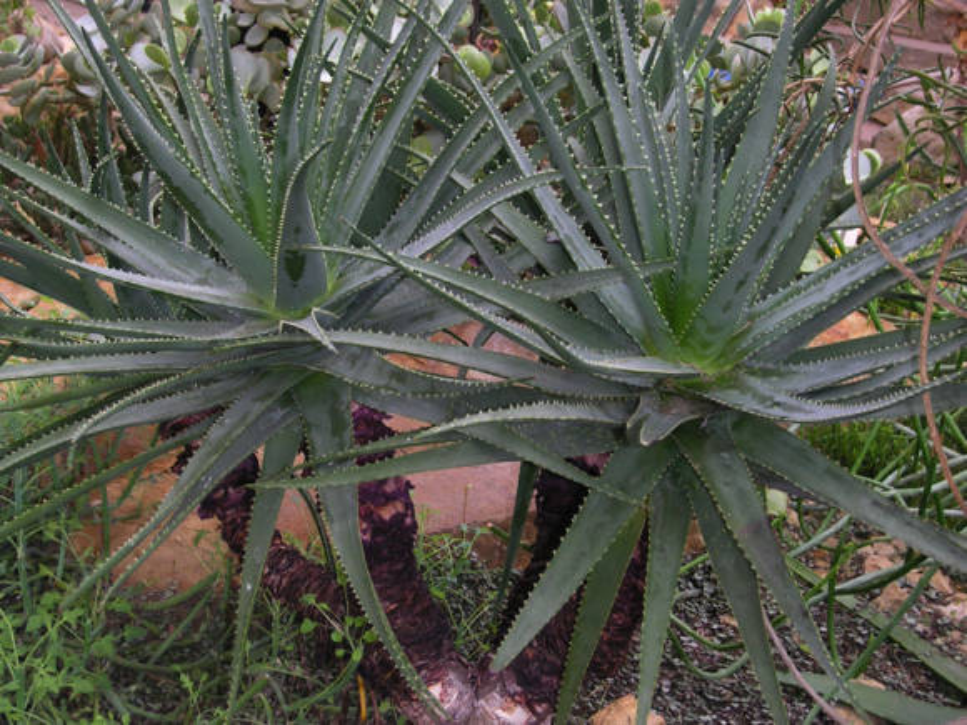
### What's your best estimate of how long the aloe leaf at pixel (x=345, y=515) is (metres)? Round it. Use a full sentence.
The object referred to as the aloe leaf at pixel (x=345, y=515) is roughly 0.5 meters long.

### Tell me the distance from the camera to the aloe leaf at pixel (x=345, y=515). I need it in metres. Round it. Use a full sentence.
The aloe leaf at pixel (x=345, y=515) appears at a camera distance of 1.9 meters.

